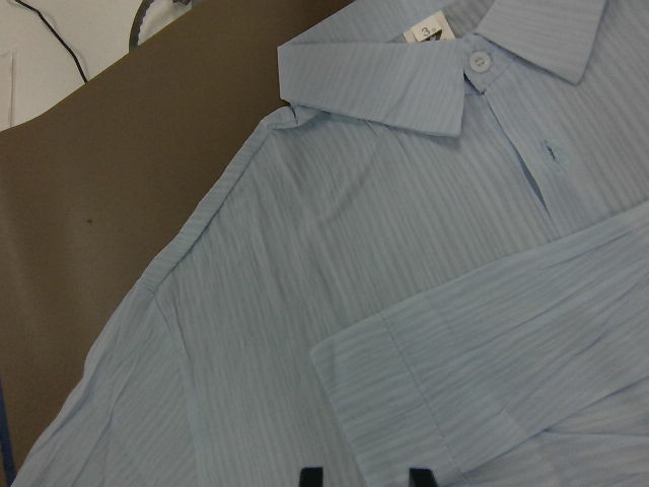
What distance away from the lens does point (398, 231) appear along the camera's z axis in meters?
0.271

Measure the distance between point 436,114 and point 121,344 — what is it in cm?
25.7

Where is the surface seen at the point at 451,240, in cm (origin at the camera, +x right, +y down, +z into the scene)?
(7.0, -0.1, 25.9)

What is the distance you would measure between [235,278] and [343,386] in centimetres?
9.7

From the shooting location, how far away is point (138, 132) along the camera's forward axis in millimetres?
355

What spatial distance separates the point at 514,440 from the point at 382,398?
0.223 ft

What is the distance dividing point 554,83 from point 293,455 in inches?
9.97

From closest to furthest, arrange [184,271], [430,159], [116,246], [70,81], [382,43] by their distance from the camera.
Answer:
[430,159], [382,43], [184,271], [116,246], [70,81]

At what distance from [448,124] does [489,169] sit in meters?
0.035

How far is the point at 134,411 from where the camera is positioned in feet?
1.019

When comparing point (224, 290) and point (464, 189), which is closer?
point (464, 189)

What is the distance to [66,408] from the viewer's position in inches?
13.01

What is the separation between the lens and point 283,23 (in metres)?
0.326

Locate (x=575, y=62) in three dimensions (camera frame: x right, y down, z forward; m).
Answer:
(0.135, -0.097, 0.252)

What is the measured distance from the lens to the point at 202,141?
33.2 centimetres

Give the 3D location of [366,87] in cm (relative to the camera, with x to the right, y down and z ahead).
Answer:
(2.6, -9.6, 29.3)

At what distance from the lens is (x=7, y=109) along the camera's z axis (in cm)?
58.2

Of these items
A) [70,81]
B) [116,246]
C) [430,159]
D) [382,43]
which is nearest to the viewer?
[430,159]

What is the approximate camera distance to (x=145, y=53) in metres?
0.367

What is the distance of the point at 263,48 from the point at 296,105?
2.18 inches

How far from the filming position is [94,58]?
1.776 ft

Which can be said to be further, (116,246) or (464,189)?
(116,246)

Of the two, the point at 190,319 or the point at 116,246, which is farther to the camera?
the point at 116,246
